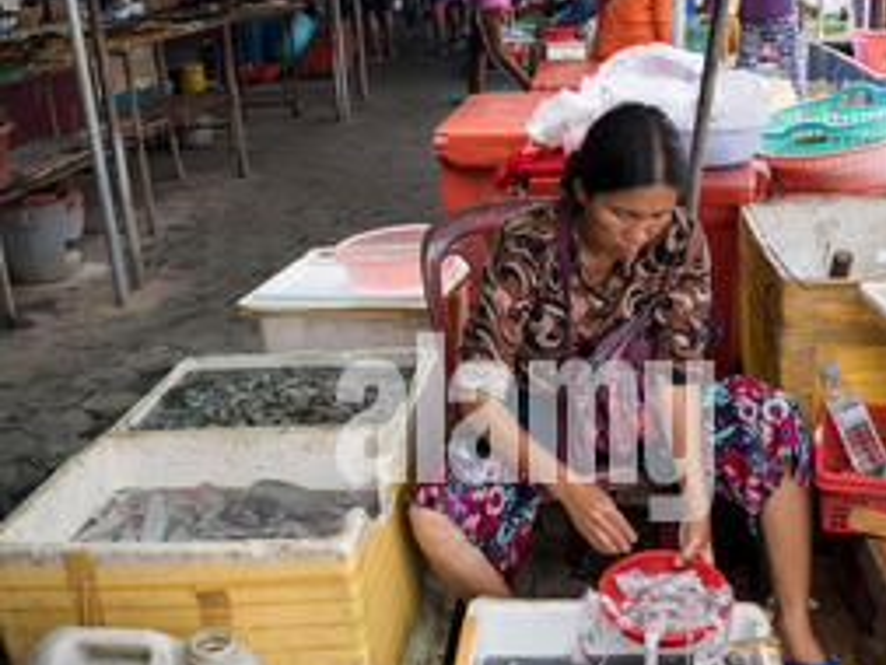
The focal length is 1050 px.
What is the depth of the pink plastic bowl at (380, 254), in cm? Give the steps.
Opposite edges: (333, 253), (421, 253)
Physical span ≈ 30.7 cm
Apparent span = 421 − 333 = 88 px
Distance from the camera = focal length × physical span / apparent span = 1050 × 30.7 / 88 = 366.3 cm
